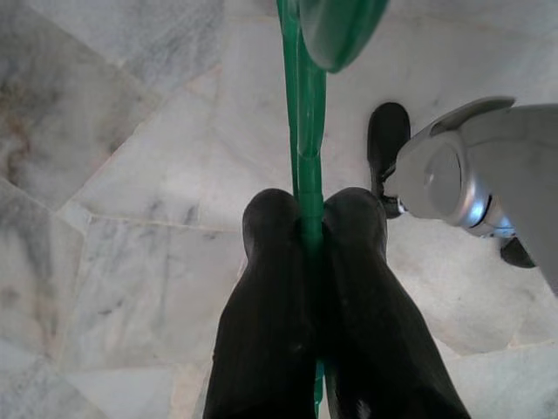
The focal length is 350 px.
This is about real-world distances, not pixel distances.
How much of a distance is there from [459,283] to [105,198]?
0.688 metres

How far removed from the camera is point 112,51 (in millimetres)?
605

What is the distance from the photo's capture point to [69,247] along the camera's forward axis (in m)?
0.708

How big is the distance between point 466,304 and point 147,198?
63.7cm

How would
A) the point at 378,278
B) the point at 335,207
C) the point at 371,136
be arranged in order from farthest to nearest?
the point at 371,136
the point at 335,207
the point at 378,278

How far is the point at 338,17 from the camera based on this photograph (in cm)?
6.3

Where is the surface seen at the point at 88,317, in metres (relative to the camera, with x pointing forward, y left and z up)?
(0.744, 0.405, -0.228)

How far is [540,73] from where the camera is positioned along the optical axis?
533mm

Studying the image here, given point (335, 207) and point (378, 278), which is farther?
point (335, 207)

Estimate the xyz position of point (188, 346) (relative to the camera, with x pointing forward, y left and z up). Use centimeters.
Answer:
(73.3, 18.7, -28.6)

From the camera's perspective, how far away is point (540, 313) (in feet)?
2.115

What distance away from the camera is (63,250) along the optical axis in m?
0.712

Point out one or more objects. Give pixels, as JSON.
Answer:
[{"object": "green hanger", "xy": [306, 114]}]

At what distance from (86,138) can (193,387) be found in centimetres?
55.2

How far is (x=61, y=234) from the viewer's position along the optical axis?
0.703m

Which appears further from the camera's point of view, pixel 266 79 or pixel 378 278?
pixel 266 79

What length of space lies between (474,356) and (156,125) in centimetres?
75.1

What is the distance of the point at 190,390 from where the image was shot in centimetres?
75.0
